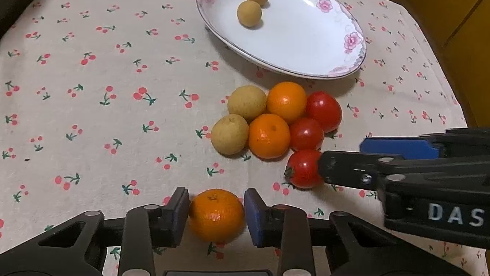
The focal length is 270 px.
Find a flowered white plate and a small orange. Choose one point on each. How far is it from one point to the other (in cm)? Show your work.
Flowered white plate: pixel (292, 39), depth ≈ 28.1 cm
Small orange: pixel (217, 216), depth ≈ 14.4 cm
Gap in the image plane ≈ 16.9 cm
Depth gap = 28.1 - 14.4 = 13.7 cm
Total distance = √(gap in the image plane² + depth gap²) = √(16.9² + 13.7²) = 21.8 cm
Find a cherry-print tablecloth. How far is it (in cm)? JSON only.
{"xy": [91, 68], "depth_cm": 22.3}
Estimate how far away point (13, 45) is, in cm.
20.9
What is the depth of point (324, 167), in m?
0.155
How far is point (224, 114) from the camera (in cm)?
22.7
